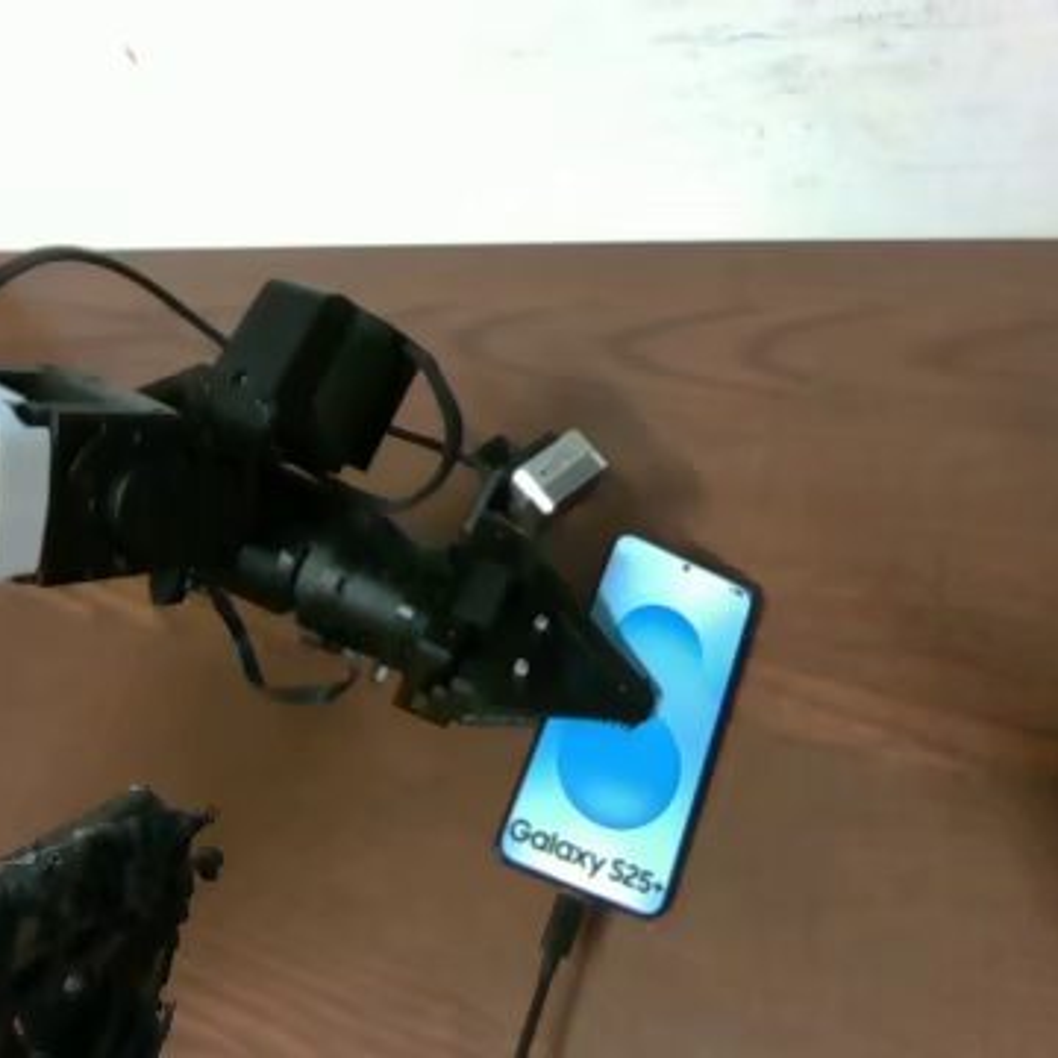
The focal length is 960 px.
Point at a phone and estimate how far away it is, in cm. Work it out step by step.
Pixel: (609, 792)
Opposite edges: (576, 887), (701, 567)
Apparent size = √((701 − 576)² + (887 − 567)²) = 344 px
Real size ≈ 15.1 cm
Depth = focal length × real size ÷ apparent size = 960 × 15.1 ÷ 344 = 42.1 cm
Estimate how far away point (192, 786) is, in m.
0.487
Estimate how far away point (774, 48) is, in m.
0.535
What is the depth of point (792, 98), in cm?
55.4
